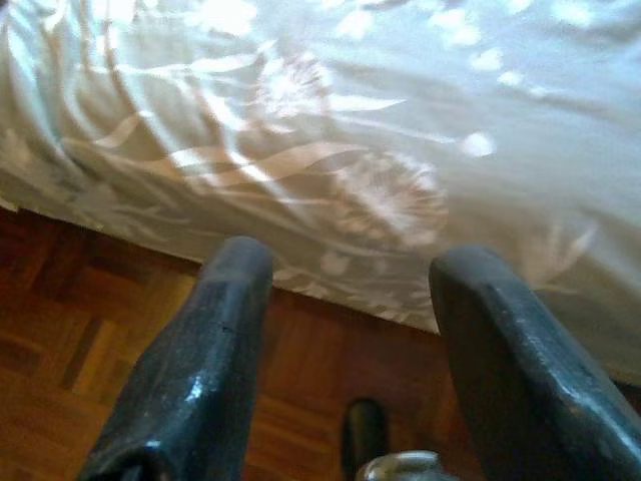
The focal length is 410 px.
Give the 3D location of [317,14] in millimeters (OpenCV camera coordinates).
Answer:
(-2, -182, 320)

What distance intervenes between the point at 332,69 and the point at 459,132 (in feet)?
0.353

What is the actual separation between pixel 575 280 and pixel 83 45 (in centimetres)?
42.0

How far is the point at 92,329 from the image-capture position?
789mm

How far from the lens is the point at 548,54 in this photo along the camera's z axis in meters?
0.304

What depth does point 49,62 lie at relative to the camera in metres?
0.320

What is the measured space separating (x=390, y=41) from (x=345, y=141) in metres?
0.091

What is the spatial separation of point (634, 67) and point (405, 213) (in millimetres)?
206

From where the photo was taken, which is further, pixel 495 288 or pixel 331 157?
pixel 331 157

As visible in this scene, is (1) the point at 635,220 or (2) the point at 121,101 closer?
(1) the point at 635,220

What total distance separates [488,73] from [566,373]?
29.8cm

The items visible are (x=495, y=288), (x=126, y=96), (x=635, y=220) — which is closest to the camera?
(x=495, y=288)

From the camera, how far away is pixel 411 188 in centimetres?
29.3

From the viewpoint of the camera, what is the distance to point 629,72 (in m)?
0.297

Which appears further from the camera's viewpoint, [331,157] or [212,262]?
[331,157]

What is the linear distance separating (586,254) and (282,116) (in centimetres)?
24.1

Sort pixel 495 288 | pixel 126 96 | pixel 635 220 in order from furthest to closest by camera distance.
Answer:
pixel 126 96 > pixel 635 220 > pixel 495 288

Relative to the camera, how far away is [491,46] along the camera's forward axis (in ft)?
1.008

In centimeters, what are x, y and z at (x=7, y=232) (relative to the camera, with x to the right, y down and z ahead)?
(-66.7, -1.8, 85.1)

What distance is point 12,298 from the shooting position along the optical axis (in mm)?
821

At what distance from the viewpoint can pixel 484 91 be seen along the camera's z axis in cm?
29.8

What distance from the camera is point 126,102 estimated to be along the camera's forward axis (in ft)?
1.034

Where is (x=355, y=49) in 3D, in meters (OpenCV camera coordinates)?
(0.026, -0.149, 0.310)
